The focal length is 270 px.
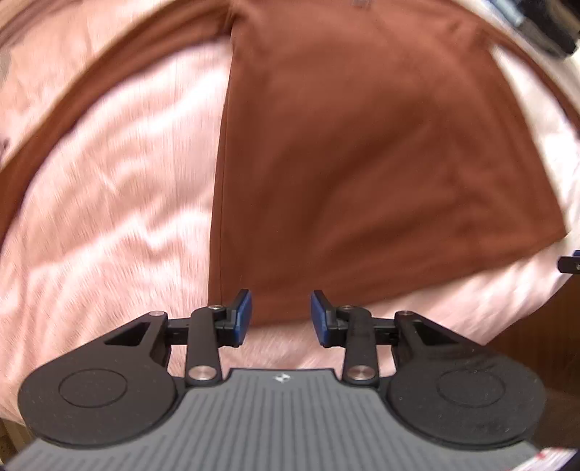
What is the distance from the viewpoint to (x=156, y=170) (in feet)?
0.682

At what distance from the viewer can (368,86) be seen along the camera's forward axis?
0.231 m

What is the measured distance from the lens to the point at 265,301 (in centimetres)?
19.5

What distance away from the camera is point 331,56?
24.4cm

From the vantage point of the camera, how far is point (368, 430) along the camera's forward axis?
43 millimetres

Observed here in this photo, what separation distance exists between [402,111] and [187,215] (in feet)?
0.733

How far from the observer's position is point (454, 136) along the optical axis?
0.751ft

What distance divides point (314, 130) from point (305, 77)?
6.9 cm

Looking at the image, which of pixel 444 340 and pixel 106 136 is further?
pixel 106 136

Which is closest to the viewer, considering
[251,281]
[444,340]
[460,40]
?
[444,340]

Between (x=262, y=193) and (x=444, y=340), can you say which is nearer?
(x=444, y=340)

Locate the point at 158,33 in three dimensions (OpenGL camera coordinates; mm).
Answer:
(-168, 269, -251)

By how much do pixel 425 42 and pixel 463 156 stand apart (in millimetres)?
189

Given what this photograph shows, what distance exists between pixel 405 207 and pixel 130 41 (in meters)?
0.396

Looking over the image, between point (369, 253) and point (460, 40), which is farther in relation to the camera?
point (460, 40)

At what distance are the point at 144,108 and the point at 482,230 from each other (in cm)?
35.7

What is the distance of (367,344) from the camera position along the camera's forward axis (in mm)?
75

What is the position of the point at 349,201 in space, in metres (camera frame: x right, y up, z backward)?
(0.052, 0.027, -0.208)

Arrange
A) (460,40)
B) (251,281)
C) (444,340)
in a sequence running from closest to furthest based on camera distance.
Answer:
(444,340) < (251,281) < (460,40)

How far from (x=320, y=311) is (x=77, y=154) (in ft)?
0.872

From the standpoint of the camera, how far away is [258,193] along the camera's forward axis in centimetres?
20.9

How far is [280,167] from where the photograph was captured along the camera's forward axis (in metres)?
0.214

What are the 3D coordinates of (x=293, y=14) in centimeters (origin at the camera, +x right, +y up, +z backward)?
(1.1, 28.8, -26.2)
